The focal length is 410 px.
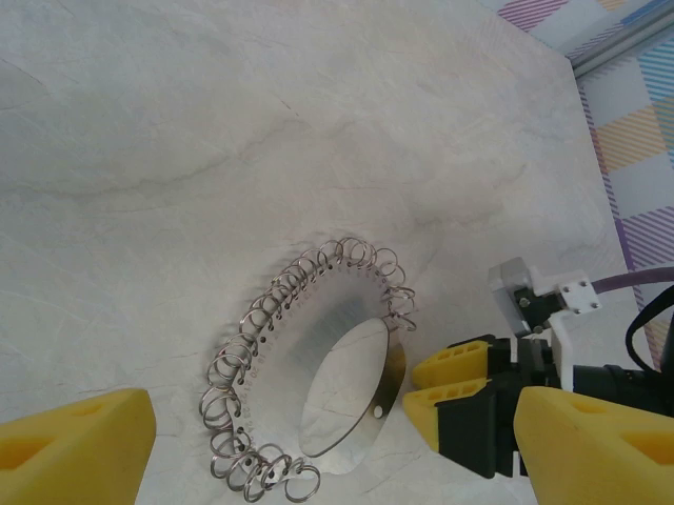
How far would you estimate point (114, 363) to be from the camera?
0.712 ft

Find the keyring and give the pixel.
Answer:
(304,326)

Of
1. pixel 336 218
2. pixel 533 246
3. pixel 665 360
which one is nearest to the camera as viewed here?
pixel 665 360

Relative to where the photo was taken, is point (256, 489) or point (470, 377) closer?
point (256, 489)

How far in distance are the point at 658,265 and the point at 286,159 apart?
2.202ft

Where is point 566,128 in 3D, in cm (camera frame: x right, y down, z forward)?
(36.5, -19.4, 63.6)

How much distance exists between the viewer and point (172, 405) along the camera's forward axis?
22.7 cm

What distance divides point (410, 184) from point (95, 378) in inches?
11.60

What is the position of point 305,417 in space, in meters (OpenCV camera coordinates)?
(-0.016, 0.107, 0.271)

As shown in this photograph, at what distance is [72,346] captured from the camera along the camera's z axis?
0.208 meters

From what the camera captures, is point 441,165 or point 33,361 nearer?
point 33,361

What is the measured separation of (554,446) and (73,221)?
0.239 m

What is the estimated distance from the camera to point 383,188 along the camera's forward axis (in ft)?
1.207

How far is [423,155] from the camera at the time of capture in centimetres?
41.4

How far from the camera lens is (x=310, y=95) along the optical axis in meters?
0.346

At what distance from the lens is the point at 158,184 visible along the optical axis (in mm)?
255

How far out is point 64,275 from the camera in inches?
8.43

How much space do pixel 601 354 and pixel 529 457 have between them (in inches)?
21.06
